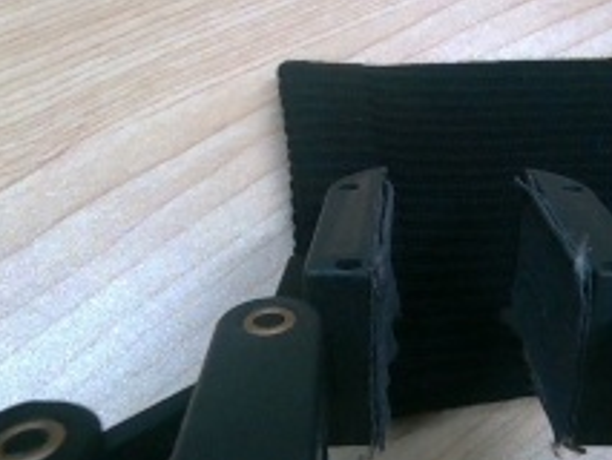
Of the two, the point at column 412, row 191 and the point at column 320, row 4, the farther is the point at column 320, row 4.
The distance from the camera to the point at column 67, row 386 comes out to 12 cm.
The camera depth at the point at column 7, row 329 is 12 cm.
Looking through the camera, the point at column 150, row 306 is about 12 cm away.
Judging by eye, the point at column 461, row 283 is 10 cm from the camera.
